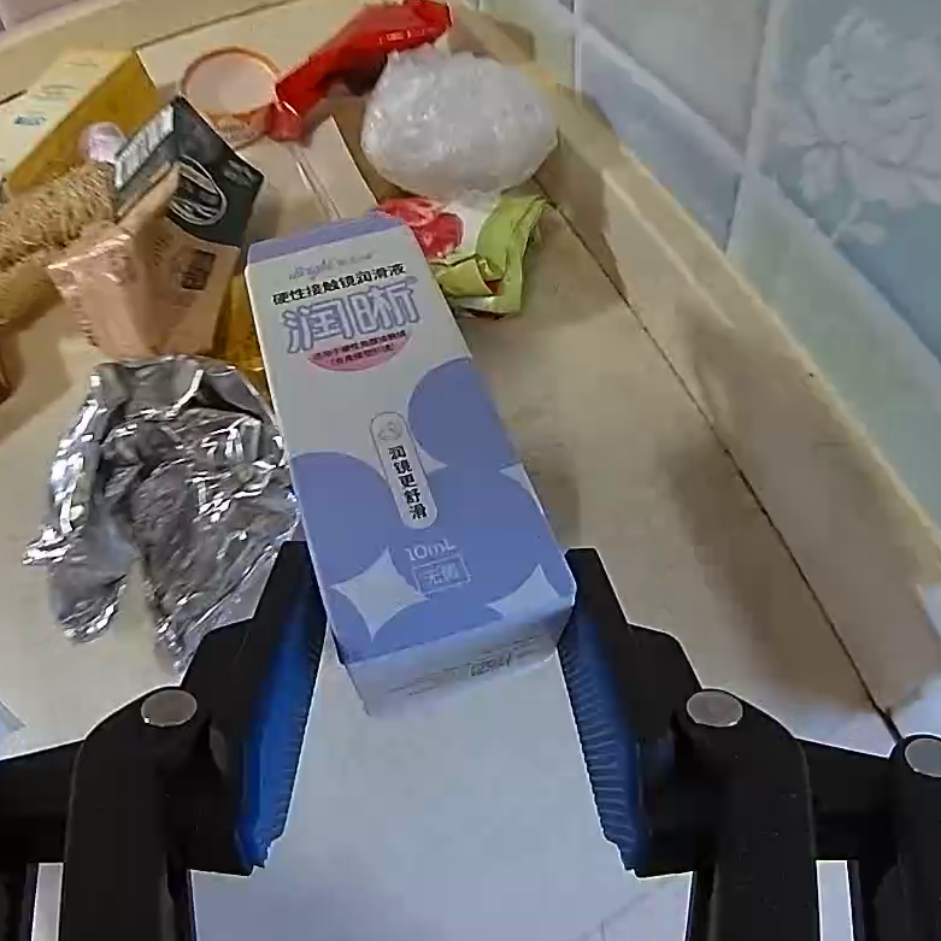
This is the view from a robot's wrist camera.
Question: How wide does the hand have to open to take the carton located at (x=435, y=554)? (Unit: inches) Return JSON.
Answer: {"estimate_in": 1.3}

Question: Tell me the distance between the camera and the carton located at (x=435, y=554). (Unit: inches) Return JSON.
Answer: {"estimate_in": 4.2}

